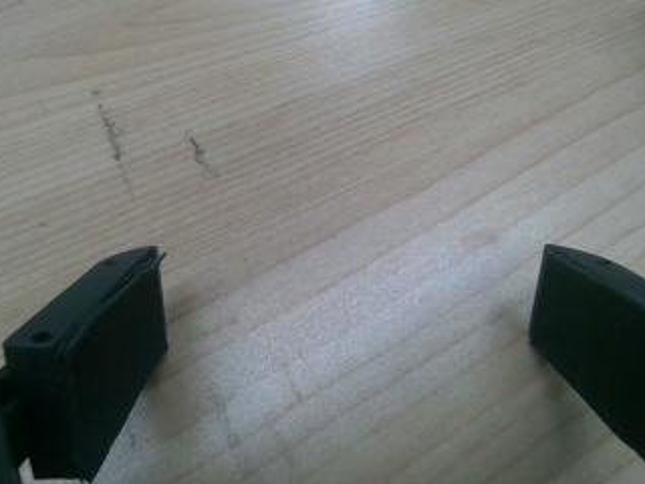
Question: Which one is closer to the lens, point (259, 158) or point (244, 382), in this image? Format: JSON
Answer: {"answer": "point (244, 382)"}

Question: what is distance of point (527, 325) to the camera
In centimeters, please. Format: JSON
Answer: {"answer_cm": 10.3}

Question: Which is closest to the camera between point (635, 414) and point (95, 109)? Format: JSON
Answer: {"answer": "point (635, 414)"}

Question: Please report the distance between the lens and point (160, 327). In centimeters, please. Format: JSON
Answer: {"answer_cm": 8.6}

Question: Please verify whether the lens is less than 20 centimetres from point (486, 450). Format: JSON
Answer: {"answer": true}

